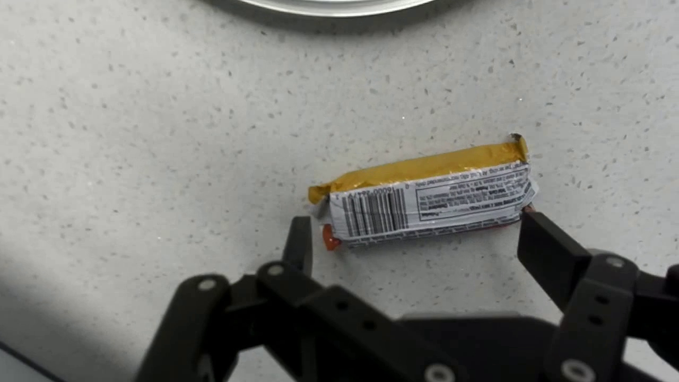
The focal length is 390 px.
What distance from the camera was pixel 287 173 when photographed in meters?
0.226

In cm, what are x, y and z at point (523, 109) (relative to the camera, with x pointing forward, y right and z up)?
(20.7, 9.7, 4.4)

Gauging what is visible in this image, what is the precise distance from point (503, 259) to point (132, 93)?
23.8 centimetres

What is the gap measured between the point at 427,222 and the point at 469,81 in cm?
7.6

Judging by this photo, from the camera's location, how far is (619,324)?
86 millimetres

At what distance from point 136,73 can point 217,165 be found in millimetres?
62

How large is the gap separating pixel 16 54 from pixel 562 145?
0.961 ft

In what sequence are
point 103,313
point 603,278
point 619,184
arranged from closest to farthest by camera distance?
1. point 603,278
2. point 619,184
3. point 103,313

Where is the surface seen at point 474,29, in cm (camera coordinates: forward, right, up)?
(19.1, 6.5, 7.9)

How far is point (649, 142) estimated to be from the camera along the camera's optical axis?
213mm

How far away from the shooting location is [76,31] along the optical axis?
19.5 cm

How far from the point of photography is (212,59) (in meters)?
0.200

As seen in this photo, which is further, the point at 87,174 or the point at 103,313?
the point at 103,313

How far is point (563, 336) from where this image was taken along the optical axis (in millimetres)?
80

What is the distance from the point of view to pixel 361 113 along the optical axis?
0.211 m

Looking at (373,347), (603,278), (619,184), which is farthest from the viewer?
(619,184)

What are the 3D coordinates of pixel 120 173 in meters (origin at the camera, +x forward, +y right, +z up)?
(0.228, -0.130, 0.011)

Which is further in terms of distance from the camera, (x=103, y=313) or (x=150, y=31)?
(x=103, y=313)

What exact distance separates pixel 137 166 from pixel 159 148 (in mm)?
19

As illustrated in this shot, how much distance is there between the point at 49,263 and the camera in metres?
0.257

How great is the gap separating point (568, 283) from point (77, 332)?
317 mm

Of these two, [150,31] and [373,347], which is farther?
[150,31]

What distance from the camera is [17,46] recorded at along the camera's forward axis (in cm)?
19.9
